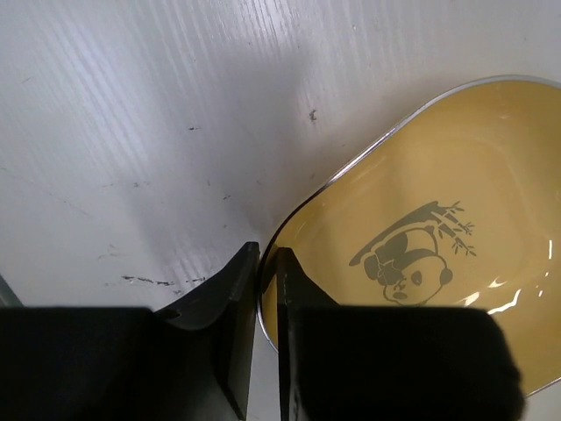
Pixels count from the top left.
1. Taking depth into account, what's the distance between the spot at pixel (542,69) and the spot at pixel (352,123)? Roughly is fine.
Roughly 0.08 m.
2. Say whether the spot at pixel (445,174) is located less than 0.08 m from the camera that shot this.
No.
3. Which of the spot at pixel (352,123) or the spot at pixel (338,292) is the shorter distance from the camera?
The spot at pixel (352,123).
